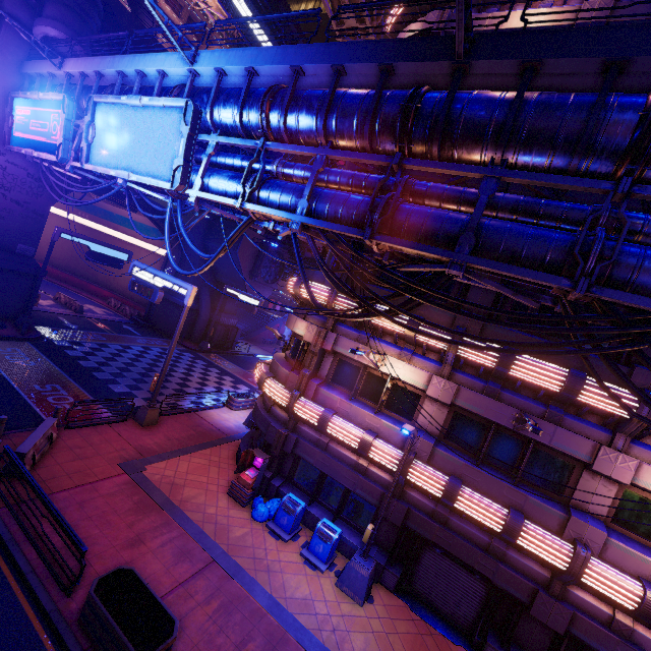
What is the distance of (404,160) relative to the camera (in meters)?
8.84

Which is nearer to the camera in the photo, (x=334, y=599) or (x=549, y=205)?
(x=549, y=205)

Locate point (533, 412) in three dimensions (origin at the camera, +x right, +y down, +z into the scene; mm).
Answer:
(6760, 2826, 10578)

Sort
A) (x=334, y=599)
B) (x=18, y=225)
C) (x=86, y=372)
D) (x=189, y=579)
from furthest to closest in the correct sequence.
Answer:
(x=18, y=225) → (x=86, y=372) → (x=334, y=599) → (x=189, y=579)

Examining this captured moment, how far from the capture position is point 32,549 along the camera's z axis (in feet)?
27.5

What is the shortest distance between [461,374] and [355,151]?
8300mm

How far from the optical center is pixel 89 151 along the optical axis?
576 inches

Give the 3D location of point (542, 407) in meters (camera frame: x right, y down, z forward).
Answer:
(7.01, 2.64, 10.50)

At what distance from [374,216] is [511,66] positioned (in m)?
4.33

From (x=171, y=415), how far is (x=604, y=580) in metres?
18.5

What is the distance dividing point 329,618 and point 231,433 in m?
10.7

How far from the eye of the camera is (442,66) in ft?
26.3

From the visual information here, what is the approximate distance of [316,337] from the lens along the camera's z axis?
13.6 m

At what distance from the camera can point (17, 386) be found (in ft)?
51.1

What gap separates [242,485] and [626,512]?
1277 cm

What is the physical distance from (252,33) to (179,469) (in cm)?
5696

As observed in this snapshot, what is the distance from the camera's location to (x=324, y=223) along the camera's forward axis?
31.8 ft

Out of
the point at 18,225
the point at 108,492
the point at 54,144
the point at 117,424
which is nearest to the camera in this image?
the point at 108,492

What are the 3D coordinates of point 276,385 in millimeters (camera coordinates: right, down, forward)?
(-2159, 2604, 14242)

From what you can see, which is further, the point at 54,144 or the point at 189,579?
the point at 54,144

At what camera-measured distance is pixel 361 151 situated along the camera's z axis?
983 centimetres

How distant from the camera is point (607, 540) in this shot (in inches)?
363

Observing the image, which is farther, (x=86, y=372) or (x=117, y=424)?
(x=86, y=372)
